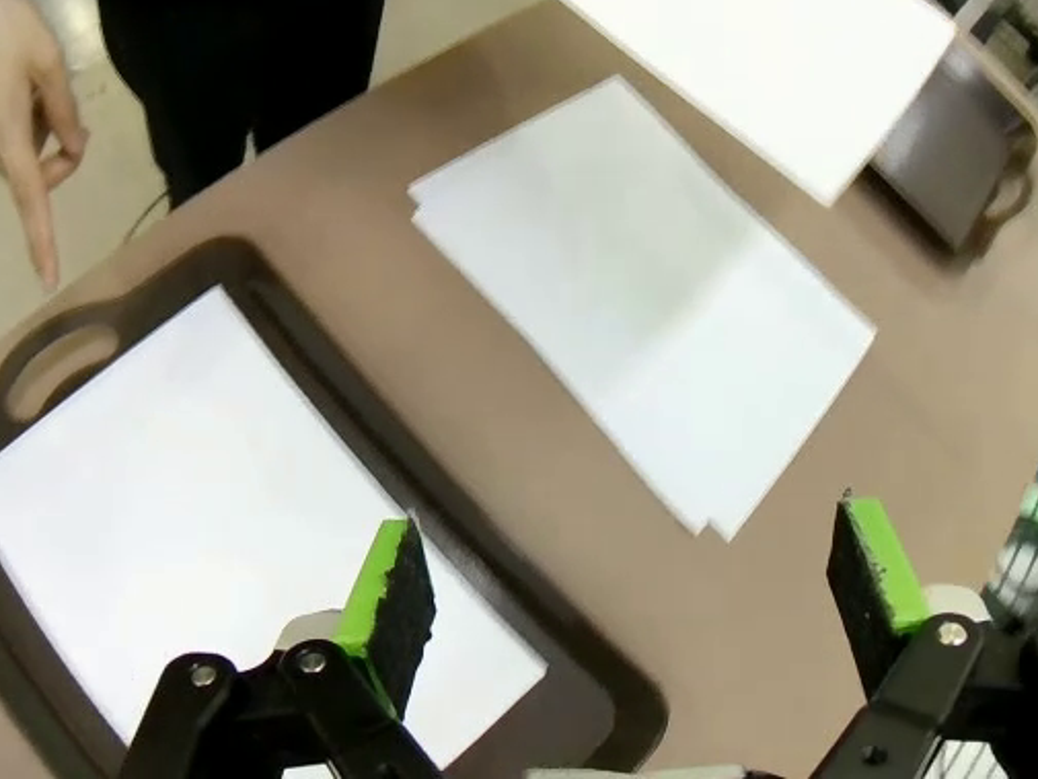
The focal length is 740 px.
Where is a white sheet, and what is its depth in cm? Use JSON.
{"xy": [699, 338], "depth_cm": 51.6}
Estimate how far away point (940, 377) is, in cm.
57.9
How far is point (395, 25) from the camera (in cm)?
161.1
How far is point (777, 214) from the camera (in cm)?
58.7
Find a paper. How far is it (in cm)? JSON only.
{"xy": [790, 44], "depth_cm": 35.8}
